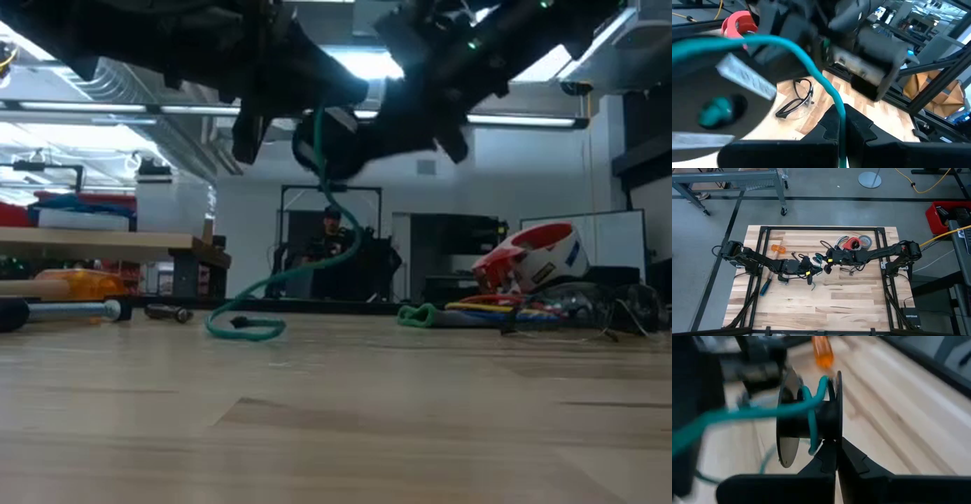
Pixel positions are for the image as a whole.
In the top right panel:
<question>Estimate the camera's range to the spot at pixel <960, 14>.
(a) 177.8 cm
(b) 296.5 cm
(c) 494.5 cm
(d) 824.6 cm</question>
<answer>b</answer>
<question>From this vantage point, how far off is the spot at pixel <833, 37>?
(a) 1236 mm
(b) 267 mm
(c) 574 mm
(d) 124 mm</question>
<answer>d</answer>
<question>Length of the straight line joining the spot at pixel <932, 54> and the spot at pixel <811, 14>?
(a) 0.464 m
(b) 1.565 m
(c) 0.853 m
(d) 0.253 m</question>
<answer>b</answer>
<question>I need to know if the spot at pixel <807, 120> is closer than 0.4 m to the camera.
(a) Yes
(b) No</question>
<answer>a</answer>
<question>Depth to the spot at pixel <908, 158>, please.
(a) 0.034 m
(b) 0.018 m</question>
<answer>a</answer>
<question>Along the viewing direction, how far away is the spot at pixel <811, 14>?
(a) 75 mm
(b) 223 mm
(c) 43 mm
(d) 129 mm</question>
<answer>d</answer>
